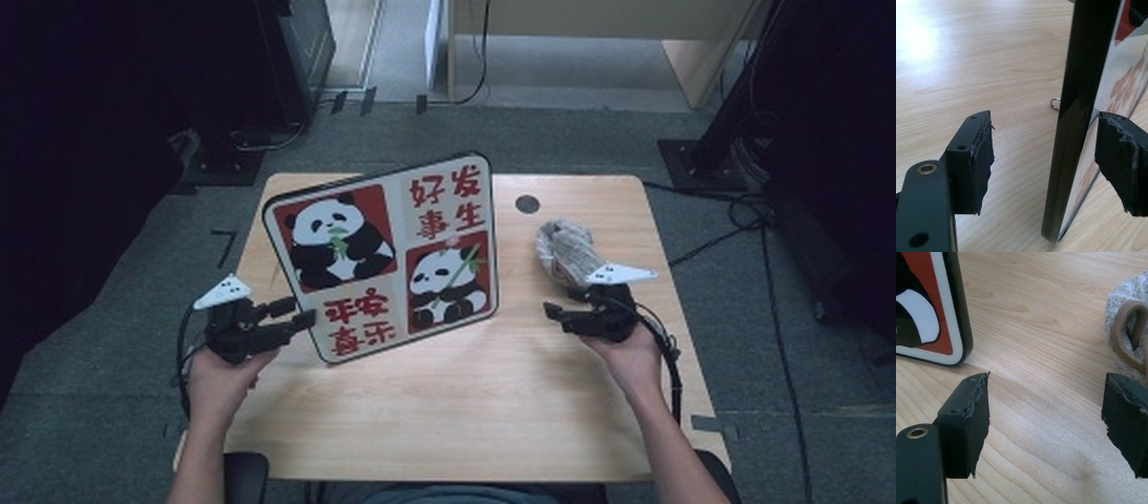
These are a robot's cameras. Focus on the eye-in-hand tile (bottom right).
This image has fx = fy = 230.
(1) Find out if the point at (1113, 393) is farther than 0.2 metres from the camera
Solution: no
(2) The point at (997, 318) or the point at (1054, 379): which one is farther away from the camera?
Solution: The point at (997, 318) is deeper.
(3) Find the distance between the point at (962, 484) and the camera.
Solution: The point at (962, 484) sits about 0.149 metres away.
